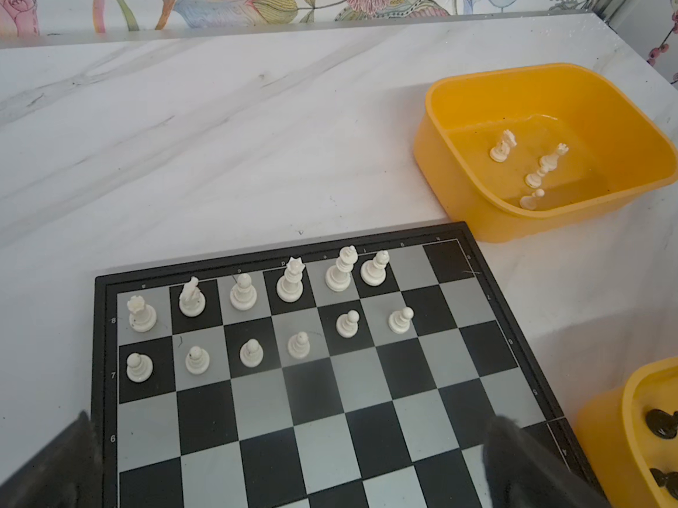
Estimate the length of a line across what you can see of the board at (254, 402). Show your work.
Real size ≈ 32.0 cm
Edges: (92, 405), (554, 398)
Size in the image = √((554 - 92)² + (405 - 398)²) = 462 px
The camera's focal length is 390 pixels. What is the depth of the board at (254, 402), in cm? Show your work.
Depth = focal length × real size / size in the image = 390 × 32.0 / 462 = 27.0 cm
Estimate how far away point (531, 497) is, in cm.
7.7
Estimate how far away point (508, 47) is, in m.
0.57
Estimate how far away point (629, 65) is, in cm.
58.9
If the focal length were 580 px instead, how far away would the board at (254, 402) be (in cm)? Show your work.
Depth = focal length × real size / size in the image = 580 × 32.0 / 462 = 40.2 cm
